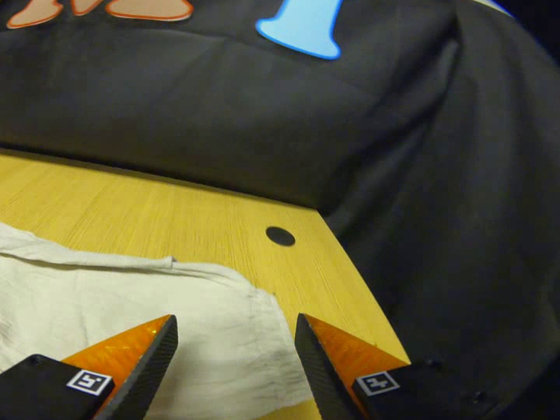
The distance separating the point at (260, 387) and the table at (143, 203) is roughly 33.4 cm.
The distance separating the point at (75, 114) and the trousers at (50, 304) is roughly 36.3 cm.
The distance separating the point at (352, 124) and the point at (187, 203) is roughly 37.4 cm.
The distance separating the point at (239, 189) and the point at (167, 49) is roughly 34.1 cm.
